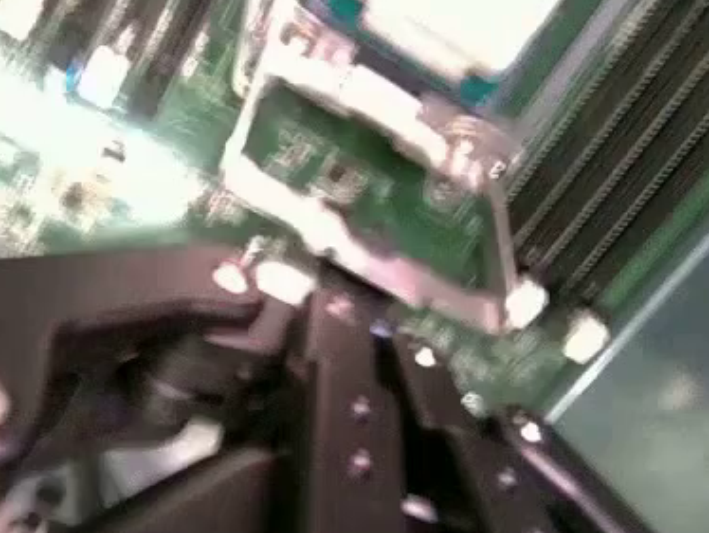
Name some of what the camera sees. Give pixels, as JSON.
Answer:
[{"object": "cpu cover", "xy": [412, 285]}]

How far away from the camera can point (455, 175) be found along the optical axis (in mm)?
195

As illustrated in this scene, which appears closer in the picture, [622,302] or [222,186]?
[222,186]

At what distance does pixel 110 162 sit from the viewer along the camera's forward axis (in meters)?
0.186

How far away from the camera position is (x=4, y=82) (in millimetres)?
176

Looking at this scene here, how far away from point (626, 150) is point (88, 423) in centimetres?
15.2

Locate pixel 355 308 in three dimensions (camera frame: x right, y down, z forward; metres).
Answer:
(0.000, 0.007, 0.123)

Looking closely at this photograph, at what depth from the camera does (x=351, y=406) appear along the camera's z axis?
0.093m

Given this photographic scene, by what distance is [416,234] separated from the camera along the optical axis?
0.203 m

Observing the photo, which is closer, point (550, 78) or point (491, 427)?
point (491, 427)

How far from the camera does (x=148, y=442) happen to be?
0.105 metres

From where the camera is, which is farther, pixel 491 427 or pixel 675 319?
pixel 675 319

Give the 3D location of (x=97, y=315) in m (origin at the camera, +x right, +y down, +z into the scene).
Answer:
(-0.031, 0.006, 0.087)

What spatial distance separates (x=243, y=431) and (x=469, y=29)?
0.110 meters

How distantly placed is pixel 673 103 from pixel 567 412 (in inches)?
3.40

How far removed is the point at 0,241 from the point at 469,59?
0.127 meters

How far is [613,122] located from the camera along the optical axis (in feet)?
0.637

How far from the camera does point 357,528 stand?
7.2 cm
